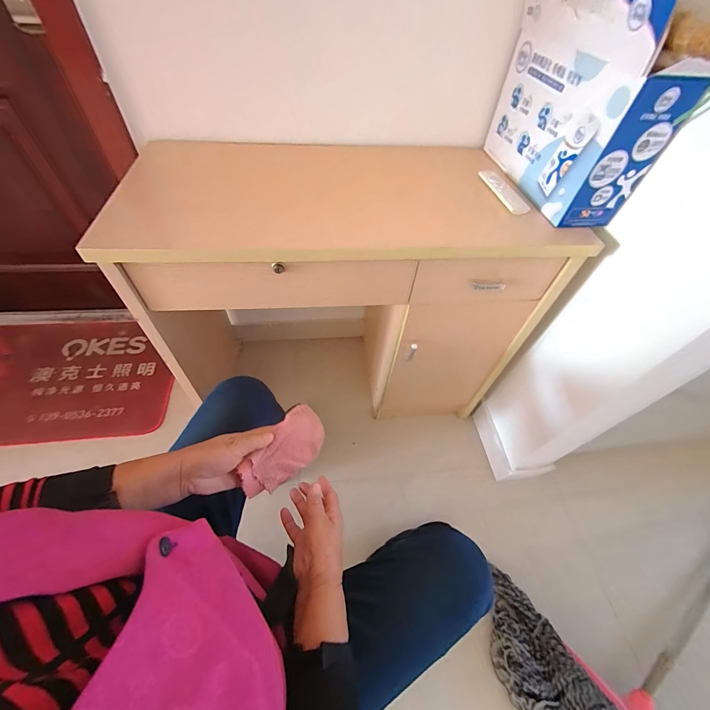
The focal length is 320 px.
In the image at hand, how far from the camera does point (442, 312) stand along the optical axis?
69.6 cm

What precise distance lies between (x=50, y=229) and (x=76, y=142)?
0.318m

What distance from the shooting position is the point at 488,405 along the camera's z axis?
1.053 metres

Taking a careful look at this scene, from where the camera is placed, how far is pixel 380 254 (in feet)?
1.780

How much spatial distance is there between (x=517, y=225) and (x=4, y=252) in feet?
4.729

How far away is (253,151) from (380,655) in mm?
889

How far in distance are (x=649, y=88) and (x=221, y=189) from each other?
65.4 centimetres

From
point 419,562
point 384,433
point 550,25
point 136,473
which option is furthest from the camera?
point 384,433

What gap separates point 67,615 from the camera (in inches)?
7.83

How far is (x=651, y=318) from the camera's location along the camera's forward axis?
750 mm

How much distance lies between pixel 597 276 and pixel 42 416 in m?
1.636

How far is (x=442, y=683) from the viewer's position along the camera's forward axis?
0.742 meters

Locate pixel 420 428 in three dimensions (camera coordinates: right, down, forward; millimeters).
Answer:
(217, 244, 1082)

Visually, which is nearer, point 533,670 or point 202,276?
point 202,276

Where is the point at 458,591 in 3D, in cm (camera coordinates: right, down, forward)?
(14.0, 32.0, 43.9)

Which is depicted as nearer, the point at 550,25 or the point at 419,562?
the point at 419,562

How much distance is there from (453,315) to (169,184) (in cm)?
60.7

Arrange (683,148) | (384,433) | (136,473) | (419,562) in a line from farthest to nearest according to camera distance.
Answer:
(384,433)
(683,148)
(419,562)
(136,473)

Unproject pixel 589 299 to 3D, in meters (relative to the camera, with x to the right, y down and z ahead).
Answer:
(0.608, -0.144, 0.844)

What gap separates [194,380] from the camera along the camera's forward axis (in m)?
0.835

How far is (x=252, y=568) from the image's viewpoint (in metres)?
0.430

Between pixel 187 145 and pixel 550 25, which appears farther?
pixel 187 145

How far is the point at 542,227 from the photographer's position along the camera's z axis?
0.587m
